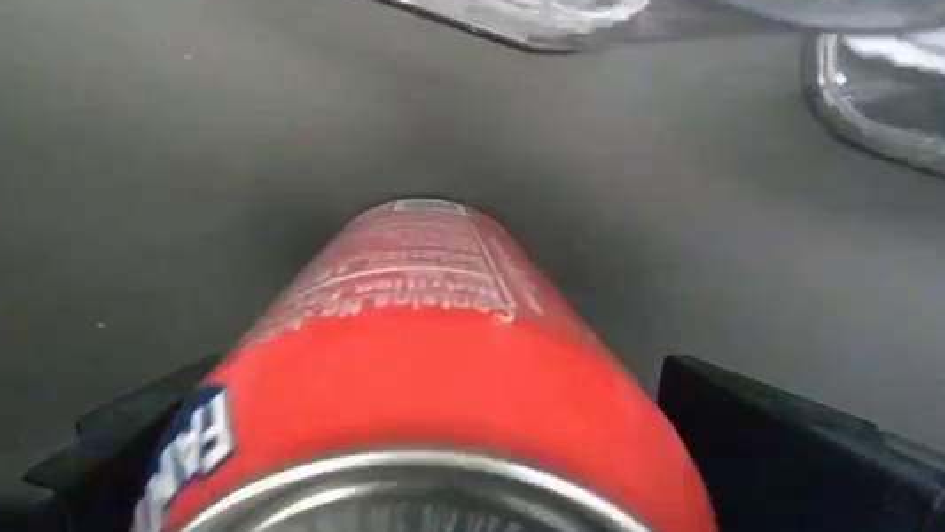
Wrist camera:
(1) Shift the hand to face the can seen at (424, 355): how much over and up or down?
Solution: 0.8 centimeters to the left / 2.8 centimeters up
